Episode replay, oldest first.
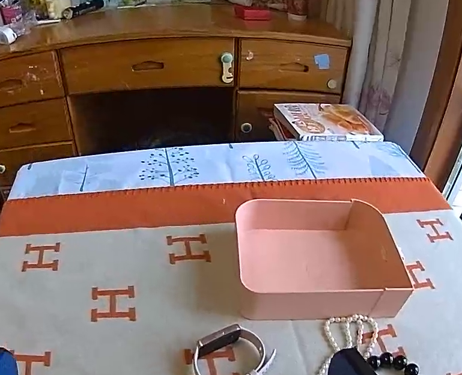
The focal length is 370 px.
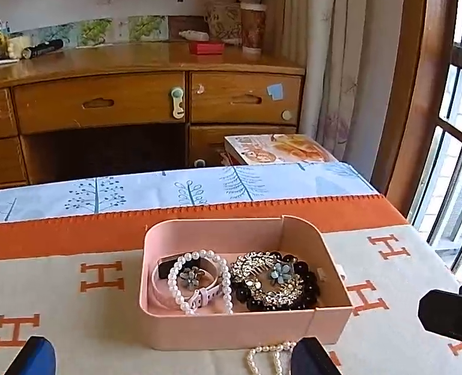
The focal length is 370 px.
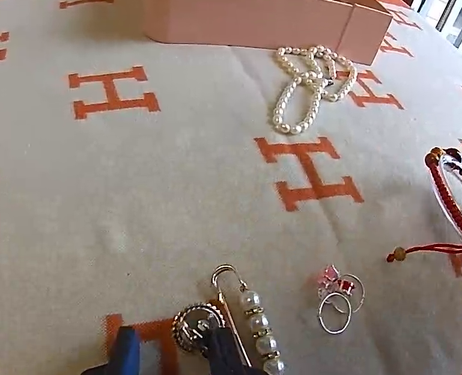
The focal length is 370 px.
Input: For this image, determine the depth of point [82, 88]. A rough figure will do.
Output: Roughly 195 millimeters from the viewpoint.
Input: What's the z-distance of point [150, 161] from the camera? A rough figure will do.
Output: Somewhere near 169 millimeters.
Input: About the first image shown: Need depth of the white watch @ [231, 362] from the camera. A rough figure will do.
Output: 306 millimeters or so.
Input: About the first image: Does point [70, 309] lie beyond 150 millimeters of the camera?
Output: Yes.
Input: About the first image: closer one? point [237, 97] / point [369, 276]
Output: The nearer one is point [369, 276].
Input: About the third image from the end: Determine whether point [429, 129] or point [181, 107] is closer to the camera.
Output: I'd say point [429, 129].
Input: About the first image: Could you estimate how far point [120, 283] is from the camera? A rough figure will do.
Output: 365 millimeters or so.
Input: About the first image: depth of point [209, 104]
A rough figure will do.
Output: Roughly 1318 millimeters from the viewpoint.
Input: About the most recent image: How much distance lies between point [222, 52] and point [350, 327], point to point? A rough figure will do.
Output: About 185 millimeters, straight-line.
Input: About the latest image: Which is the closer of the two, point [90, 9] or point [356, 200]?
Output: Point [356, 200] is closer to the camera.
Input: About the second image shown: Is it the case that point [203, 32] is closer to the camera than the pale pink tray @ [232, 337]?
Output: No.
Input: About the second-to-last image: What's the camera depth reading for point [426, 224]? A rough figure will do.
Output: Around 1031 millimeters.
